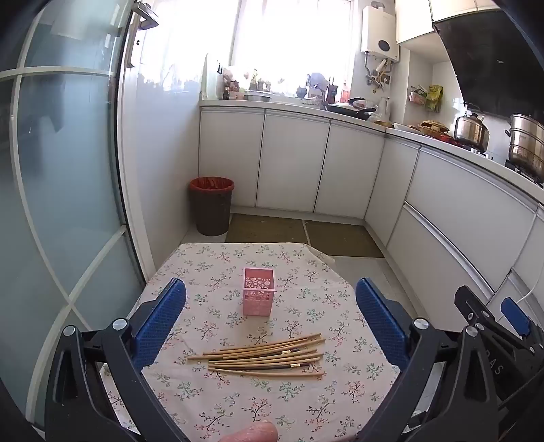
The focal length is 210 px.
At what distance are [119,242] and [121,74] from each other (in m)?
0.393

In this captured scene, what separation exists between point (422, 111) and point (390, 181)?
85.0 centimetres

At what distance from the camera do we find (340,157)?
4.172 feet

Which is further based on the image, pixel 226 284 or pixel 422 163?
pixel 422 163

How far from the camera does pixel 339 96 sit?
1559 mm

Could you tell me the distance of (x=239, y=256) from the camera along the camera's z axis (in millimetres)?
680

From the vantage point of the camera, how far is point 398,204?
106.0 centimetres

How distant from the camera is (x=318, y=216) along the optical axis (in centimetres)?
150.9

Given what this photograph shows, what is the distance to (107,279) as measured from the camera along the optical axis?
35.9cm

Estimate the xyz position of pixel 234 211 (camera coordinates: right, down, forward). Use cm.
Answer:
(-26.7, -7.6, 147.7)

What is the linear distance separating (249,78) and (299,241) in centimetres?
143.8

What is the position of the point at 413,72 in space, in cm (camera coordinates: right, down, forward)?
(116.8, -123.8, 109.4)

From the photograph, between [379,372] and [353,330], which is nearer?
[379,372]

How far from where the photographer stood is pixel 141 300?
0.458 meters

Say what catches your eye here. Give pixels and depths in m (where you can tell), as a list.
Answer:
- red liner (212, 183): 1.281 m
- empty pink perforated utensil holder (258, 291): 0.443 m
- floral cloth (211, 401)
- glass door (61, 190)

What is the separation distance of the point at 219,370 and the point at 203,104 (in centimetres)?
129.9

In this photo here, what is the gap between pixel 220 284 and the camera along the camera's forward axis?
568 mm

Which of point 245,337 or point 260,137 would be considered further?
point 260,137
